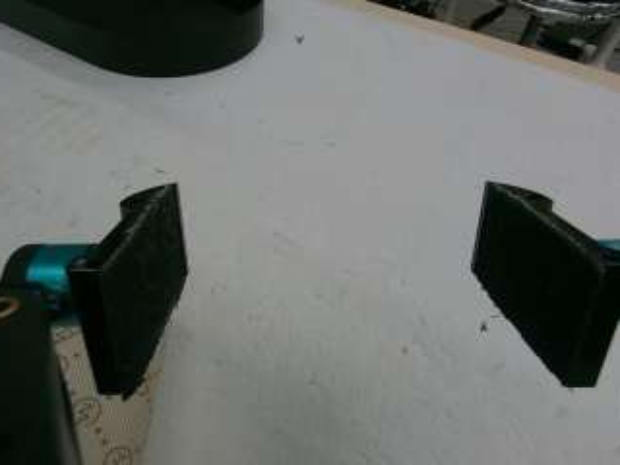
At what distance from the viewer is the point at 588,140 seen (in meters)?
0.279

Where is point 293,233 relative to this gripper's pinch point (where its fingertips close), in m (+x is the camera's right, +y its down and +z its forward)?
(-0.013, -0.006, 0.095)

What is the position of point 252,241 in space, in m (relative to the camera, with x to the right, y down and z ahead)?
(-0.028, 0.004, 0.202)

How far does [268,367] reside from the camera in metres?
0.164

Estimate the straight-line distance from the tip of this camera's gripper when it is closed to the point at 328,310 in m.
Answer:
0.075

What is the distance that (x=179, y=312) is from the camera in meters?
0.175

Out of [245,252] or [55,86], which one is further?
[55,86]

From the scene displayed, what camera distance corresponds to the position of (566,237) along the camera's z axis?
0.082 meters

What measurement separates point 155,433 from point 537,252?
13.3 cm

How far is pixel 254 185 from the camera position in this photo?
226 mm

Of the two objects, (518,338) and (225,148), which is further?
(225,148)

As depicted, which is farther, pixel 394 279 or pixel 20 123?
pixel 20 123

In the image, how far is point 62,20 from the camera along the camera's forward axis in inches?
10.81

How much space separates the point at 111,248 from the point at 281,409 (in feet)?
0.333

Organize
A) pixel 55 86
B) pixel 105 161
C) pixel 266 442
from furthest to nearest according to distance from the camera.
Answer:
1. pixel 55 86
2. pixel 105 161
3. pixel 266 442

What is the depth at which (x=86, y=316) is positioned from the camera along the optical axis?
74 mm

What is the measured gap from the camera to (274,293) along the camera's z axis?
18.5 centimetres

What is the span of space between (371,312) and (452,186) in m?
0.098

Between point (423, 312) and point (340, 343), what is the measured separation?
41 millimetres

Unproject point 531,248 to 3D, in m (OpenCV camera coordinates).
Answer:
(0.048, 0.004, 0.092)

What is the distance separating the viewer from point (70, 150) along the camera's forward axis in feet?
0.760

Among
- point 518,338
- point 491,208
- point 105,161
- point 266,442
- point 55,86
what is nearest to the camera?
point 491,208

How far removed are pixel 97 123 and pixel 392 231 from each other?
185 mm

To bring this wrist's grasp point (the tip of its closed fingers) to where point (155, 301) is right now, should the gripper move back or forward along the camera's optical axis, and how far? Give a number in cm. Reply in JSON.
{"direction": "back", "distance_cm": 1.9}

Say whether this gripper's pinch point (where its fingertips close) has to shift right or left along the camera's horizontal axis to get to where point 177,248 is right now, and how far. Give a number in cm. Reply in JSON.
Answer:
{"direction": "left", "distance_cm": 4.0}

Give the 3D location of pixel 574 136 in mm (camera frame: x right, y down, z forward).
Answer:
(174, -63, 281)

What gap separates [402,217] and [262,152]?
3.48 inches
